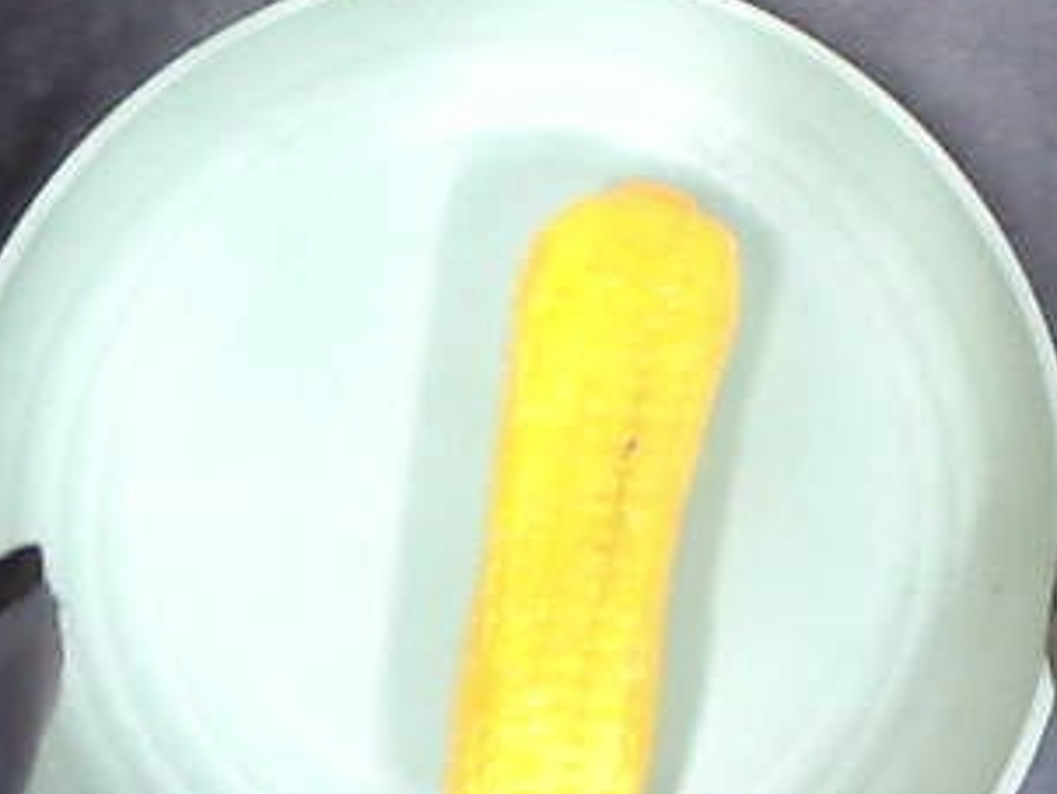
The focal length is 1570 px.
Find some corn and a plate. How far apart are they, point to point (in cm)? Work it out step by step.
Corn: at (596, 568), depth ≈ 25.6 cm
Plate: at (218, 327), depth ≈ 30.4 cm
Offset across the image ≈ 8.1 cm
Depth offset = 30.4 − 25.6 = 4.8 cm
Distance = √(offset across the image² + depth offset²) = √(8.1² + 4.8²) = 9.4 cm
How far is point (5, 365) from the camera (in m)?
0.288
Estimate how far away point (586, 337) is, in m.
0.266
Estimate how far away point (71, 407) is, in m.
0.295
